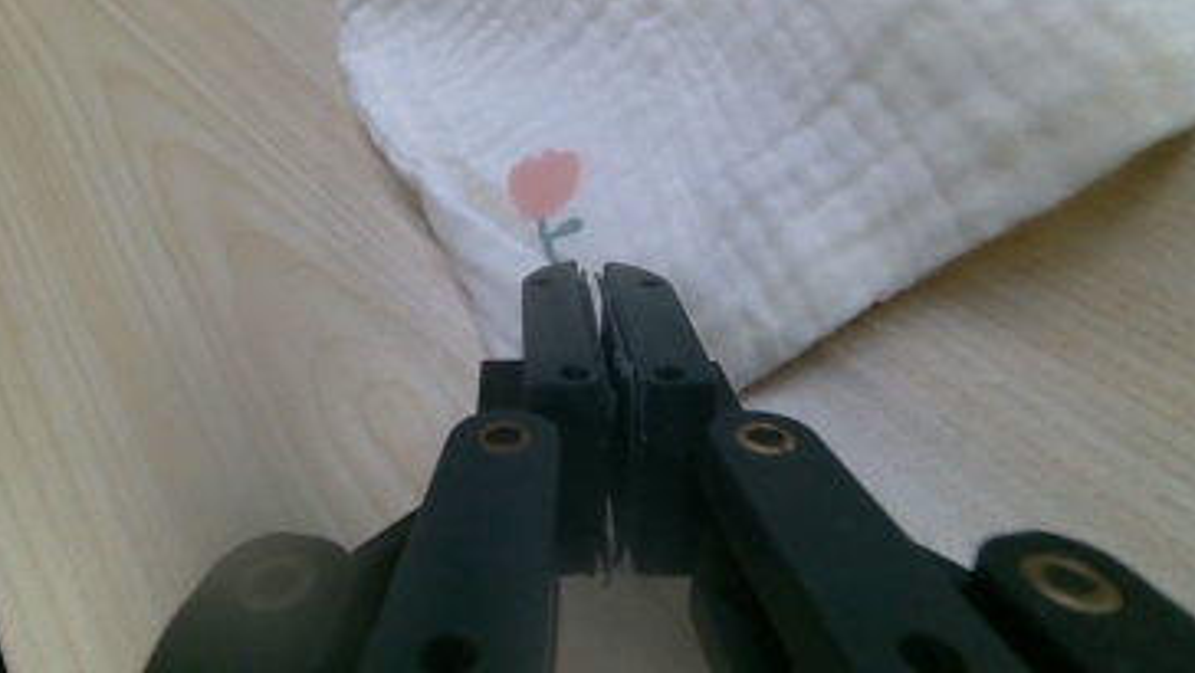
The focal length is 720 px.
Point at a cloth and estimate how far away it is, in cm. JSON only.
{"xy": [848, 83], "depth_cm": 12.9}
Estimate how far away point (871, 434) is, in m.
0.10
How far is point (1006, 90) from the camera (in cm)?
12.0
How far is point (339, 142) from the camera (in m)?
0.16
